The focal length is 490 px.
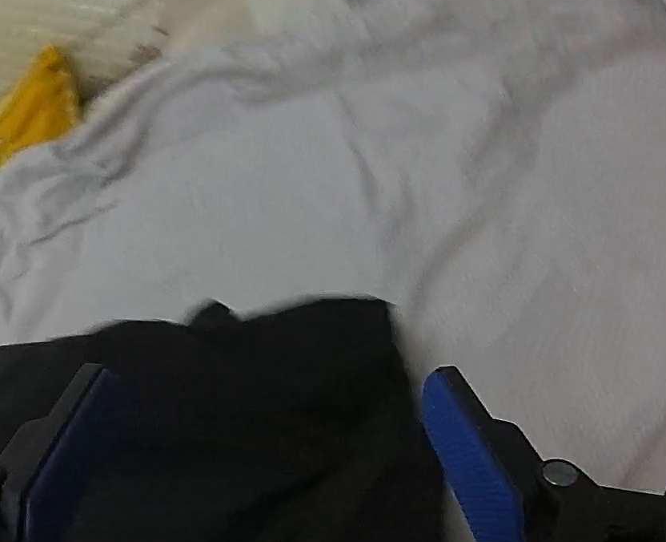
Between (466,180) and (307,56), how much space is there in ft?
1.14

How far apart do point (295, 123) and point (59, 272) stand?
0.39 m

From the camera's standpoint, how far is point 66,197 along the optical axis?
2.306ft

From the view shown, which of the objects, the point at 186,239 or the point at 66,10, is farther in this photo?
the point at 66,10

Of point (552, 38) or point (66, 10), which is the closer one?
point (552, 38)

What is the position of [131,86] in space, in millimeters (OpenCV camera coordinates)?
(-330, -305, 730)

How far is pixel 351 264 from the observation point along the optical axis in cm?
43.2

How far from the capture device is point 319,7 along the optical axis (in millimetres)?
745

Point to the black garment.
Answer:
(229, 468)

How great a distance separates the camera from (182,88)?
69.7cm

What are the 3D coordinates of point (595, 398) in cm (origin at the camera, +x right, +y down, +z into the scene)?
(16.9, 8.2, 27.5)

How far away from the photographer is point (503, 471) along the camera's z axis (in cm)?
7.8

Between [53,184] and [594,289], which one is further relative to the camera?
[53,184]

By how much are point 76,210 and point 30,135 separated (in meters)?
0.48

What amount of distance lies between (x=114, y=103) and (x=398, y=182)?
0.53 meters

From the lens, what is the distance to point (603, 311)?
0.31 m

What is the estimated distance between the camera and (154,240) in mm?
571

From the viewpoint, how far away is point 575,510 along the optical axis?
6.6 centimetres
